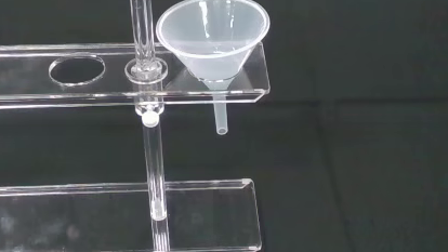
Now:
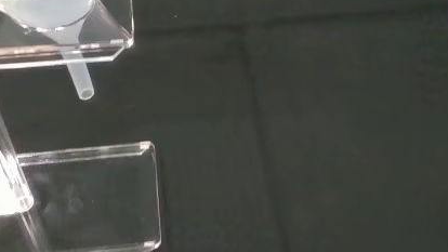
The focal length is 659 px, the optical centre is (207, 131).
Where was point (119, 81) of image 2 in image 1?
[225, 136]
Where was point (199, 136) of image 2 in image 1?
[287, 178]
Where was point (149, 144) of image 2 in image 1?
[249, 180]
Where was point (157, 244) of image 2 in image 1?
[258, 248]
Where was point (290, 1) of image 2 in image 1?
[355, 86]
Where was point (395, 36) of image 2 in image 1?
[438, 115]
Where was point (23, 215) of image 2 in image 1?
[159, 223]
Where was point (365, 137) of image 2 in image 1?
[415, 186]
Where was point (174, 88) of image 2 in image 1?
[267, 143]
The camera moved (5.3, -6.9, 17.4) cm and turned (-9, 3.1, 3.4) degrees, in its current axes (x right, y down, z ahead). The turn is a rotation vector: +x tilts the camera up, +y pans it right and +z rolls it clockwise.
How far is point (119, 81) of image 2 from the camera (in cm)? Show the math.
Same point in image 1: (225, 136)
Lens distortion: small
Corrected for the turn = (225, 136) rotated by (9, -3.1, -3.4) degrees = (186, 32)
Disparity in x = 186 - 119 = 67 px
Pixels from centre = 186 - 207 = -21 px
Depth = (focal length · move right - pixels from centre · move ahead) / disparity = (659 · 5.3 - (-21) · 17.4) / 67 = (3492.7 - (-365.4)) / 67 = 3858.1 / 67 = 57.6 cm
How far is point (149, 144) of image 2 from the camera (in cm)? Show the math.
Same point in image 1: (249, 180)
Lens distortion: small
Corrected for the turn = (249, 180) rotated by (9, -3.1, -3.4) degrees = (213, 75)
Disparity in y = 75 - 144 = -69 px
Pixels from centre = 75 - 131 = -56 px
Depth = (focal length · move down - pixels from centre · move ahead) / disparity = (659 · (-6.9) - (-56) · 17.4) / (-69) = (-4547.1 - (-974.4)) / (-69) = -3572.7 / (-69) = 51.8 cm
